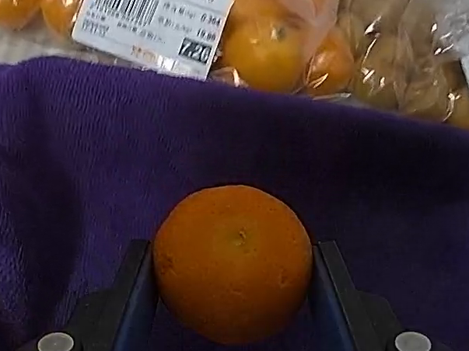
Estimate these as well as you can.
**Question:** What would you say the width of the oval orange fruit at column 233, row 260 is (centimetres)? Roughly is fine.
**Answer:** 4 cm

